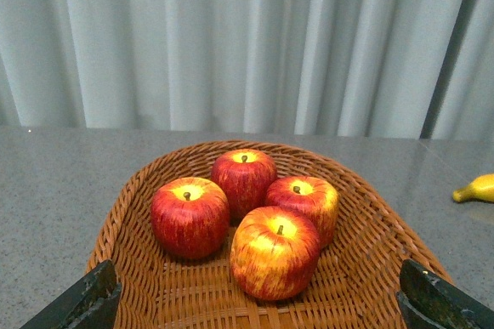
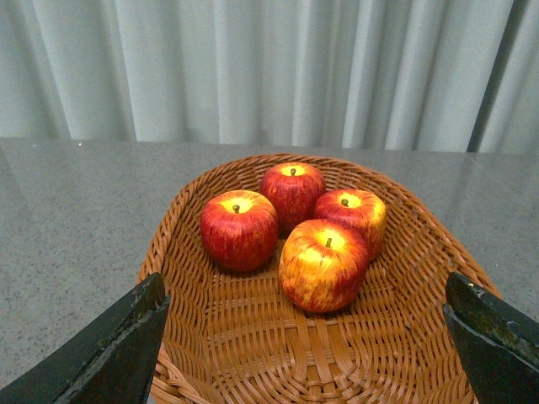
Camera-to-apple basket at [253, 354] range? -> around 9.4 inches
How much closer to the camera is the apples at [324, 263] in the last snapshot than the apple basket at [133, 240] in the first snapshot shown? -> 1.6 inches
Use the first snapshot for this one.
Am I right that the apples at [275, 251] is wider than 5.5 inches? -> nope
